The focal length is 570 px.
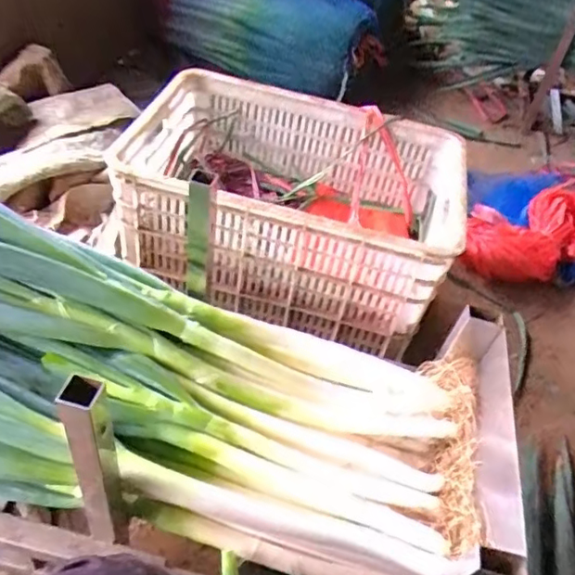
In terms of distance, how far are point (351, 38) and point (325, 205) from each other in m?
0.48

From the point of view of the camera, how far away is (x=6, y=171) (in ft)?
3.62

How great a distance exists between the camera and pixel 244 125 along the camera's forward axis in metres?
1.04

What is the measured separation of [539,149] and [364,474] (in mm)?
1236

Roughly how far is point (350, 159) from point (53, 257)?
0.60m

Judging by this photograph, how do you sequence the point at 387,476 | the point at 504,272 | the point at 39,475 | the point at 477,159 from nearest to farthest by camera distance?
1. the point at 39,475
2. the point at 387,476
3. the point at 504,272
4. the point at 477,159

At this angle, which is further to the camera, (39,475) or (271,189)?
(271,189)

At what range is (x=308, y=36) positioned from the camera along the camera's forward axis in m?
1.45

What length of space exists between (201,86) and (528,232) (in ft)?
2.40

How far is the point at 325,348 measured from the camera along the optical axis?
2.266ft

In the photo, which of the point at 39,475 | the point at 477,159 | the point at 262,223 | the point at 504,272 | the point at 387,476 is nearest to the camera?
the point at 39,475

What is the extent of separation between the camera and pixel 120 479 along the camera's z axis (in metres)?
0.52

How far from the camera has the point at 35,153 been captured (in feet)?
3.48

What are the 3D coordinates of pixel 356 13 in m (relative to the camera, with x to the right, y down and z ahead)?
(0.157, -0.622, 1.303)

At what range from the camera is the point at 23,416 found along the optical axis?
1.702 ft

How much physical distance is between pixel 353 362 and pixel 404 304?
0.622ft

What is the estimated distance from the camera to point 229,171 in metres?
1.06

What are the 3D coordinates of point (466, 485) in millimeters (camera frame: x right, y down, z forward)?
(181, 200, 579)

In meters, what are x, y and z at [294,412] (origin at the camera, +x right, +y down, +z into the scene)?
(0.008, 0.137, 0.629)

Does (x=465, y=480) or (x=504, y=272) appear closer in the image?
(x=465, y=480)

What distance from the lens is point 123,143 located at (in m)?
0.81

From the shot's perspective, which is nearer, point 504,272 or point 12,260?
point 12,260

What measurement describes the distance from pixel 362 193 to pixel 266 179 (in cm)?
18.1
